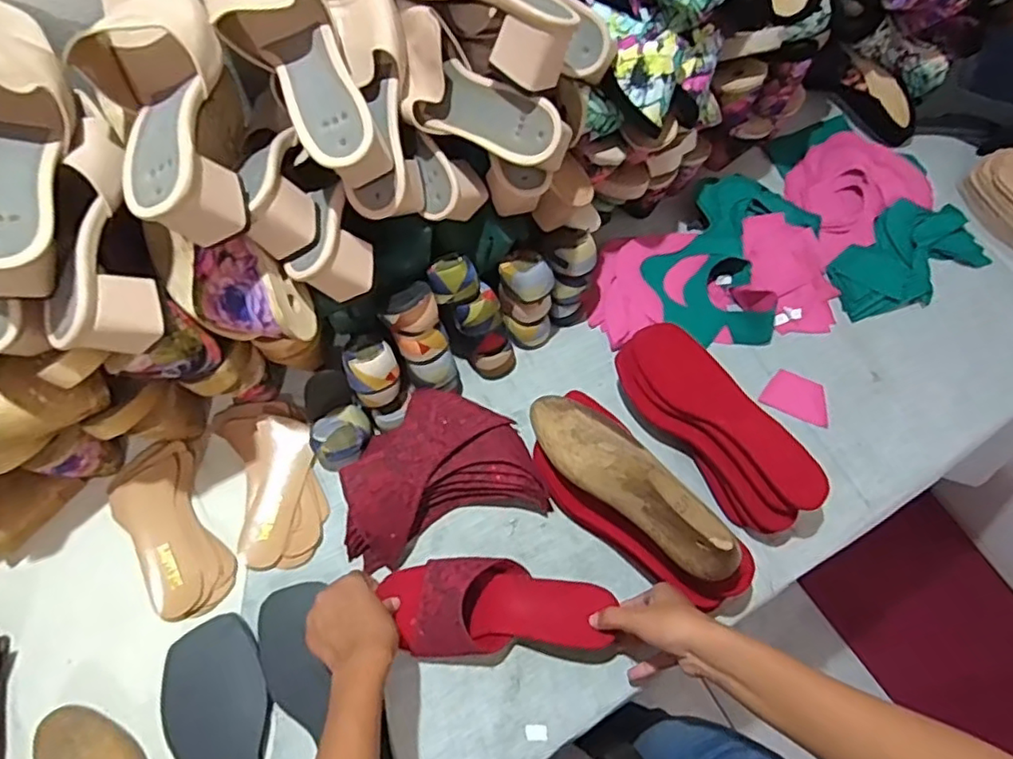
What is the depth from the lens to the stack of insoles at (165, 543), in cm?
61.9
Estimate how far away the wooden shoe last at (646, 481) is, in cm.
58.0
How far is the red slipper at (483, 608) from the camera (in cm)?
57.4
